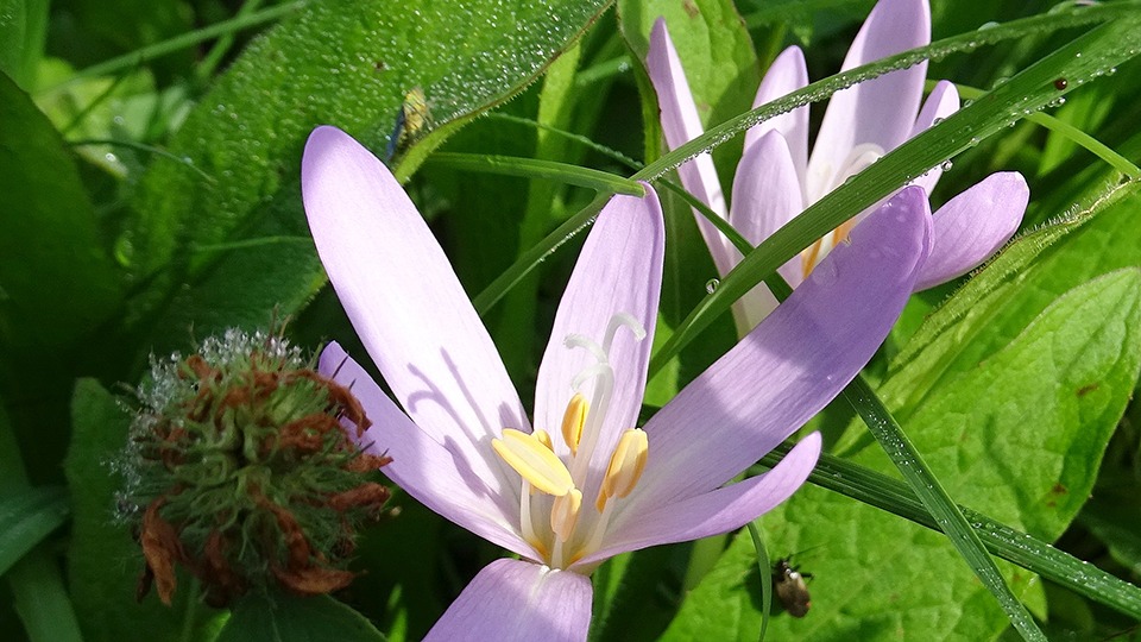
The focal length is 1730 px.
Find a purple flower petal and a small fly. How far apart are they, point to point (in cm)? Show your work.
Purple flower petal: pixel (408, 302), depth ≈ 18.7 cm
Small fly: pixel (408, 123), depth ≈ 20.2 cm
Offset across the image ≈ 2.1 cm
Depth offset = 20.2 - 18.7 = 1.5 cm
Total distance = √(offset across the image² + depth offset²) = √(2.1² + 1.5²) = 2.6 cm
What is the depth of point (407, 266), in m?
0.187
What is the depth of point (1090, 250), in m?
0.220
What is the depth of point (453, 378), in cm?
18.9
